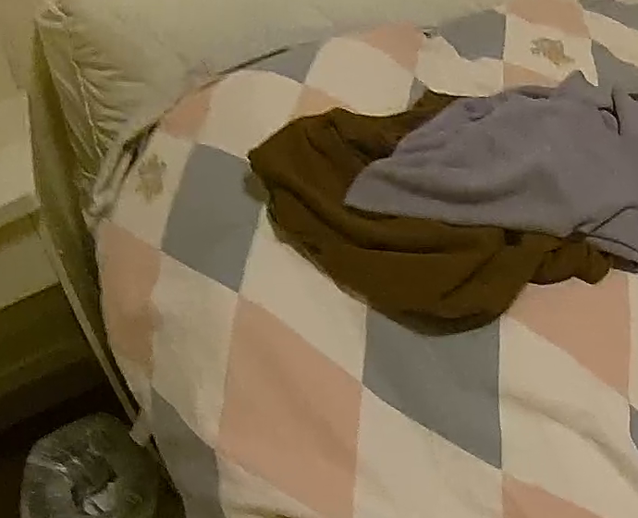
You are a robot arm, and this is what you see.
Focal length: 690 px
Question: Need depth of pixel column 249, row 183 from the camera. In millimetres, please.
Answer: 719 millimetres

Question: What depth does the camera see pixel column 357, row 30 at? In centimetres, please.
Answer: 92.1 centimetres

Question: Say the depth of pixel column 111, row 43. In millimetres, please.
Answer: 890 millimetres

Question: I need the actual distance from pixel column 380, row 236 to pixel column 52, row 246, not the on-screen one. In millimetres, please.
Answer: 450 millimetres

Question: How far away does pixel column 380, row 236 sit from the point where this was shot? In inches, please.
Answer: 24.3 inches

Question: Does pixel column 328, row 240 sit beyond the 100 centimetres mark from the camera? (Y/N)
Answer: N

